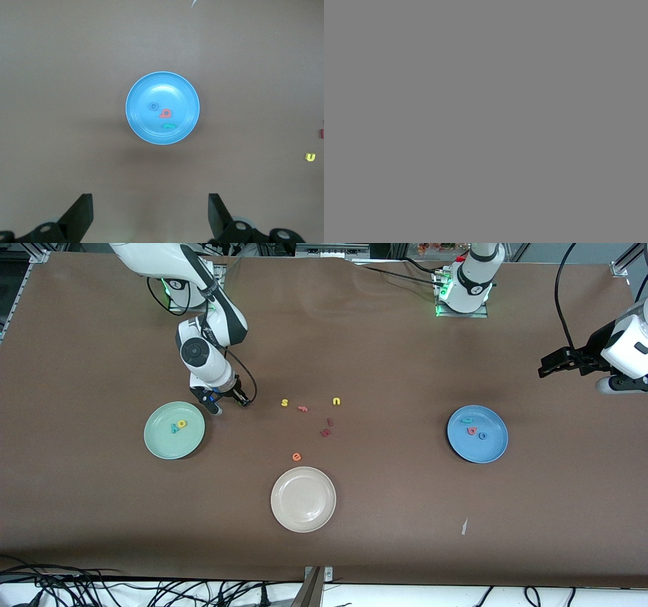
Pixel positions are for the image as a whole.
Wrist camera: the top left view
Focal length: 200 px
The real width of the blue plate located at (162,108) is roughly 8 inches.
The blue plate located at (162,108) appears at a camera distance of 21 inches.
